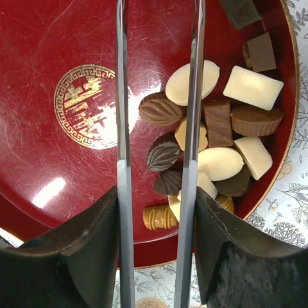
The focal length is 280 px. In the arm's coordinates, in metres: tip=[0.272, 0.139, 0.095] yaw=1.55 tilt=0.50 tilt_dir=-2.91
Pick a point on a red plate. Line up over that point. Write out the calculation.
Red plate: at (12, 77)
Spot straight below the gripper: (170, 144)
Error right in the image ≈ -0.133 m
Error up in the image ≈ 0.048 m
Image right, in the arm's axes = (cos(yaw), sin(yaw)) = (cos(1.55), sin(1.55)) = (0.021, 1.000)
Image up, in the arm's axes = (-sin(yaw), cos(yaw)) = (-1.000, 0.021)
Move = error right × image right + error up × image up = -0.133 × (0.021, 1.000) + 0.048 × (-1.000, 0.021) = (-0.051, -0.132) m
Goal = tip + move = (0.272, 0.139) + (-0.051, -0.132) = (0.221, 0.007) m
Distance to move = √((-0.051)² + (-0.132)²) = 0.142 m
Lined up already (within 0.02 m)? 0.142 ≥ 0.02, so no
